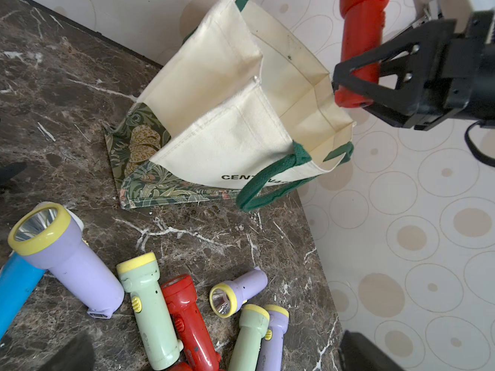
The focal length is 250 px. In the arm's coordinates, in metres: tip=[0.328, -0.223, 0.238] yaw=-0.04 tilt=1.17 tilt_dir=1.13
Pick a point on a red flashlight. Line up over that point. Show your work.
Red flashlight: at (362, 28)
Spot straight below the gripper: (53, 360)
Gap right in the picture ≈ 0.113 m
Gap up in the picture ≈ 0.256 m
Picture right, in the arm's axes = (cos(yaw), sin(yaw)) = (cos(-0.04), sin(-0.04)) = (0.999, -0.040)
Picture up, in the arm's axes = (-sin(yaw), cos(yaw)) = (0.040, 0.999)
Move = gap right * picture right + gap up * picture up = 0.113 * (0.999, -0.040) + 0.256 * (0.040, 0.999) = (0.123, 0.251) m
Target = tip + move = (0.328, -0.223) + (0.123, 0.251) = (0.451, 0.028) m
Length of the move = sqrt(0.123^2 + 0.251^2) = 0.280 m
Lined up before the move (within 0.02 m)? 0.280 >= 0.02, so no
